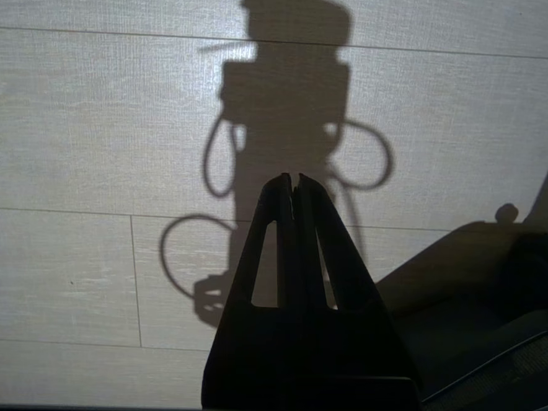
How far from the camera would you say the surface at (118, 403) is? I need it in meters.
Maybe 0.585 meters.
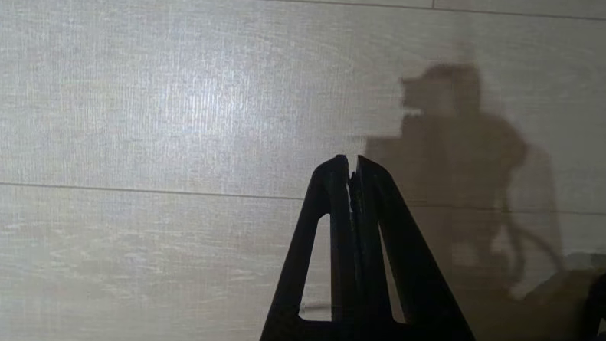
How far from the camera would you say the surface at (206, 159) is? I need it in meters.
Maybe 0.515 meters.
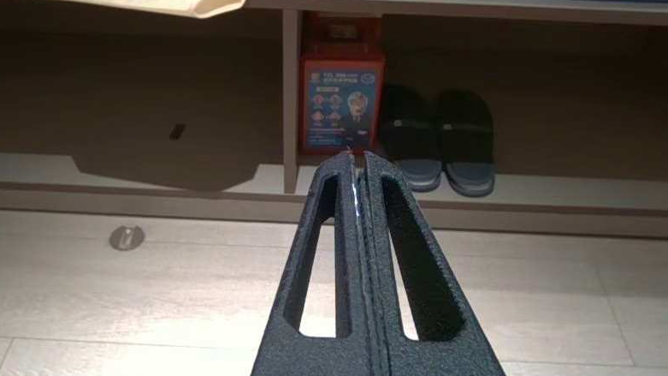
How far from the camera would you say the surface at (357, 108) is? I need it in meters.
Maybe 0.953 meters.
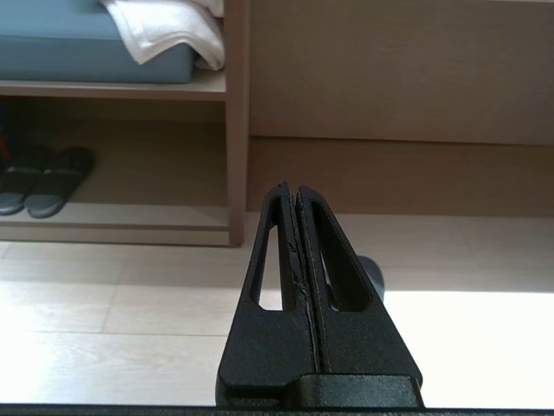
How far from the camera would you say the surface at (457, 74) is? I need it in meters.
Maybe 1.201 meters.
